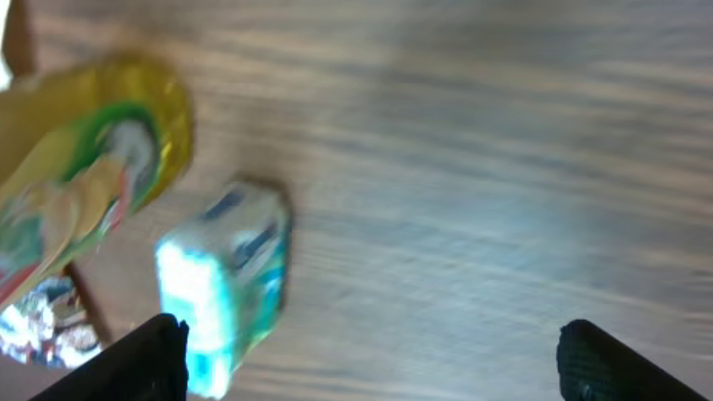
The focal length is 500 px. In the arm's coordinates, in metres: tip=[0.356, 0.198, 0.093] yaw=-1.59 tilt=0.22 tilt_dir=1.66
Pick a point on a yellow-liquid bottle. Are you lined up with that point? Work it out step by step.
Yellow-liquid bottle: pixel (33, 168)
Spot straight below the gripper: (446, 140)
Error right in the image ≈ -0.110 m
Error up in the image ≈ 0.009 m (as if seen from straight overhead; perspective puts the point's pixel below the landing spot)
Image right, in the arm's axes = (cos(yaw), sin(yaw)) = (cos(-1.59), sin(-1.59)) = (-0.019, -1.000)
Image up, in the arm's axes = (-sin(yaw), cos(yaw)) = (1.000, -0.019)
Move = error right · image right + error up · image up = -0.110 · (-0.019, -1.000) + 0.009 · (1.000, -0.019) = (0.011, 0.110) m
Target = tip + move = (0.356, 0.198) + (0.011, 0.110) = (0.367, 0.308) m
Length of the move = √(0.011² + 0.110²) = 0.111 m
Lined up (within 0.02 m)? 0.111 ≥ 0.02, so no
